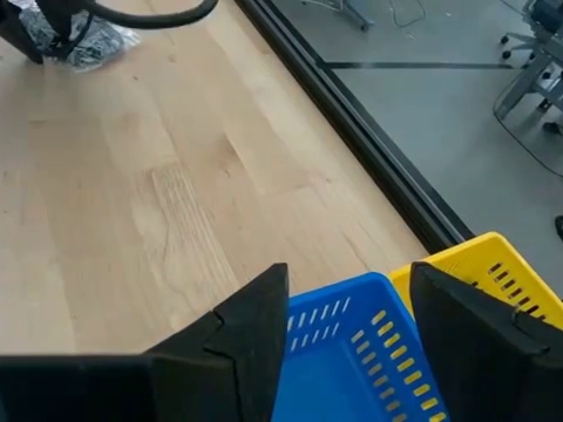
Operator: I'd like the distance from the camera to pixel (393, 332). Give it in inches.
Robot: 7.7 in
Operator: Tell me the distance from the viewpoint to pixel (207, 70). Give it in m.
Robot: 0.391 m
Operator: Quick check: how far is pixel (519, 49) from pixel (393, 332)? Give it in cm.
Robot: 400.9 cm
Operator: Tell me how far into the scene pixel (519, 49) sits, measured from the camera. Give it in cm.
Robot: 325.1 cm
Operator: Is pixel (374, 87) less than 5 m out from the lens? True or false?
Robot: true
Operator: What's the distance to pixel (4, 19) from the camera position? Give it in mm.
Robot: 286 mm
